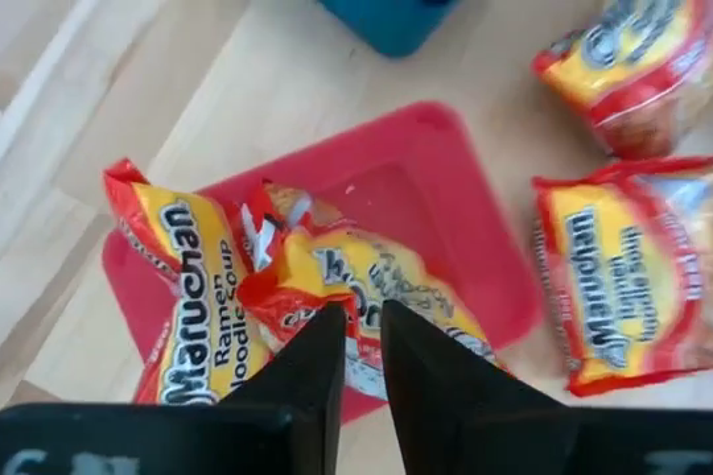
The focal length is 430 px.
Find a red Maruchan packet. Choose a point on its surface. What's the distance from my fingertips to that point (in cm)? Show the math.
Where the fingertips would meet: at (360, 317), depth ~ 11.0 cm
Red Maruchan packet: at (638, 246), depth ~ 24.1 cm
Forward = object depth - fingertip depth = 24.1 - 11.0 = 13.1 cm
Right of the fingertips ~ 17.1 cm
Down from the fingertips ~ -1.7 cm
Distance = sqrt(forward**2 + right**2 + down**2) = sqrt(13.1**2 + 17.1**2 + (-1.7)**2) = 21.6 cm
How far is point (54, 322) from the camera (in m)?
0.249
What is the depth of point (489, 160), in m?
0.284
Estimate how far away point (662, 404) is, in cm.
27.7
